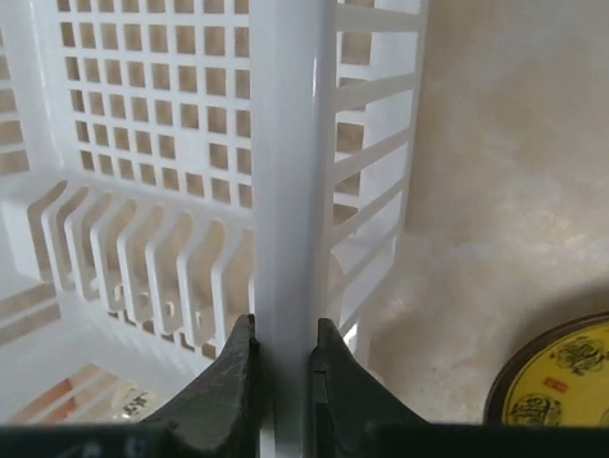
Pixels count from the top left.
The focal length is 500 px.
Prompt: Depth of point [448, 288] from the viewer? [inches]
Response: 10 in.

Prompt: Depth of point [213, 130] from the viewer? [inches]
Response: 11 in.

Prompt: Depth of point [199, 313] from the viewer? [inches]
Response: 12 in.

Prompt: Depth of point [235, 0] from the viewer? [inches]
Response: 9 in.

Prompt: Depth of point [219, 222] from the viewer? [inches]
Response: 12 in.

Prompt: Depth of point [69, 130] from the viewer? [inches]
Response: 13 in.

